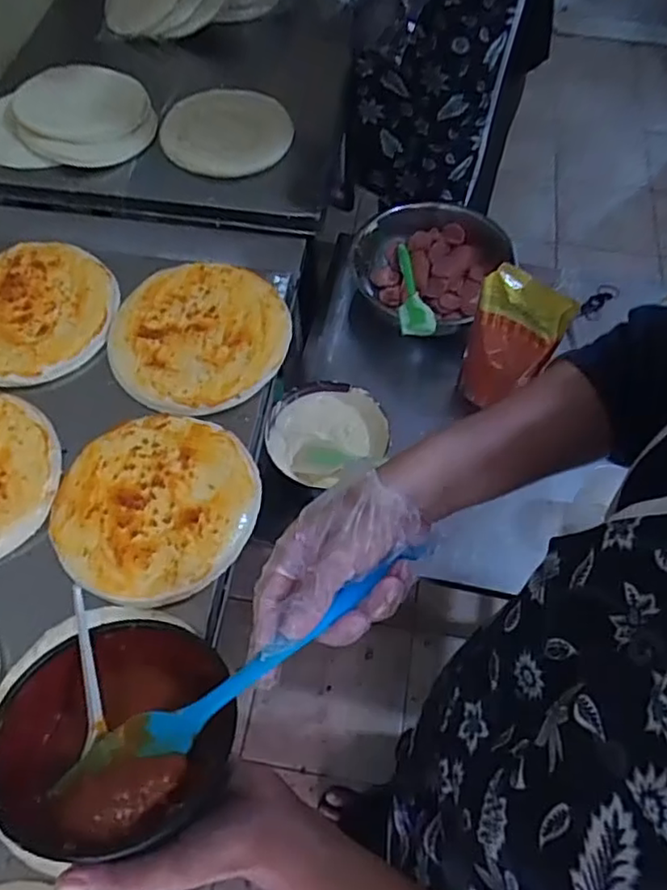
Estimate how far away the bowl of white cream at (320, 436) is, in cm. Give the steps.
Edges: (264, 436), (390, 436)
Actual span ≈ 17.1 cm
Span in pixels = 390 - 264 = 126 px
Focal length ≈ 640 px
Depth = focal length × actual span / span in pixels = 640 × 17.1 / 126 = 86.9 cm
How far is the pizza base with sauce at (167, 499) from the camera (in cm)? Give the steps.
Edges: (51, 511), (259, 511)
Actual span ≈ 20.4 cm
Span in pixels = 259 - 51 = 208 px
Depth = focal length × actual span / span in pixels = 640 × 20.4 / 208 = 62.8 cm
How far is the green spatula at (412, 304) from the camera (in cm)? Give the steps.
Edges: (405, 244), (407, 335)
Actual span ≈ 14.6 cm
Span in pixels = √((407 - 405)² + (335 - 244)²) = 91 px
Depth = focal length × actual span / span in pixels = 640 × 14.6 / 91 = 102.7 cm
